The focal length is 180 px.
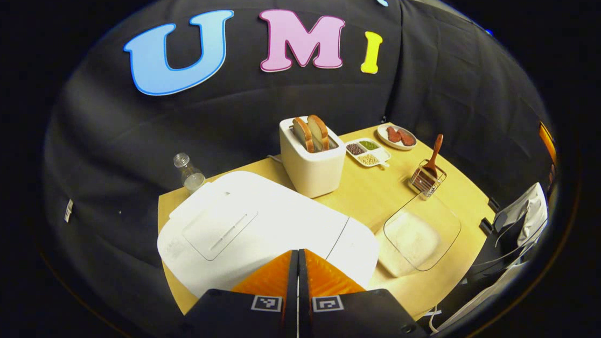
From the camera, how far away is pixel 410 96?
2.389 ft

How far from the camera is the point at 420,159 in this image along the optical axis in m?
0.596

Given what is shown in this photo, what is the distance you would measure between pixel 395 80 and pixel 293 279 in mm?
1066

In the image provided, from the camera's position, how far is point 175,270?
12.8 cm

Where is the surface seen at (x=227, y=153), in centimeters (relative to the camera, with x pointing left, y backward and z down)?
(25.6, -56.7, -6.2)

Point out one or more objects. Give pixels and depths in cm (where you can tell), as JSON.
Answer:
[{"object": "white toaster", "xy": [312, 159], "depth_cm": 37.5}, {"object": "small bottle", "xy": [187, 173], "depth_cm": 34.6}, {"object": "wooden spoon", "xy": [435, 150], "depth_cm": 41.7}, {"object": "divided dish", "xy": [367, 153], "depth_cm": 60.1}, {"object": "white rice cooker", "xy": [252, 230], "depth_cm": 18.9}, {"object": "wire chopstick holder", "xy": [426, 176]}]

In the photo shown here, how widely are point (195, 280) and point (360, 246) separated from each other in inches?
7.71

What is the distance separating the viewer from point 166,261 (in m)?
0.135

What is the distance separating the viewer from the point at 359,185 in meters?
0.506

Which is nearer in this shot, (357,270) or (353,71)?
(357,270)

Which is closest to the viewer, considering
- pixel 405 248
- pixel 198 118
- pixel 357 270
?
pixel 357 270

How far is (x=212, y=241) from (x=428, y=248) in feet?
1.461

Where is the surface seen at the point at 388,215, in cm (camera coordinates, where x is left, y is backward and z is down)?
(-24.1, -41.5, 14.2)

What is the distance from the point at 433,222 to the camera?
35.1cm

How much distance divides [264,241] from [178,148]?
1.523ft

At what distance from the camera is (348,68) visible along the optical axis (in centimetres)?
56.3

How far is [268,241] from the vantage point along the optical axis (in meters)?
0.178

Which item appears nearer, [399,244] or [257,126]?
[399,244]
